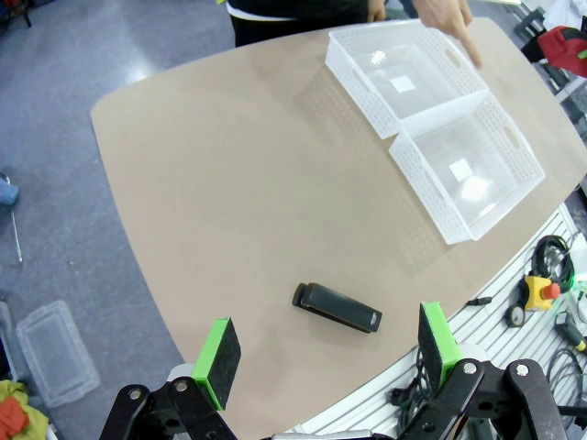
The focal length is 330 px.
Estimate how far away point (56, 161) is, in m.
1.353
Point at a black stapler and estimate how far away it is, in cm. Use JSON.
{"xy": [335, 310], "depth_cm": 41.0}
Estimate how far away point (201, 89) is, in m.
0.519
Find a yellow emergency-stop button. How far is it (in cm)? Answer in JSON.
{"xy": [538, 291], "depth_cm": 63.3}
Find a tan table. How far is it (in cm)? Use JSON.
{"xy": [212, 174], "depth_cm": 47.9}
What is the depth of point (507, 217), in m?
0.574
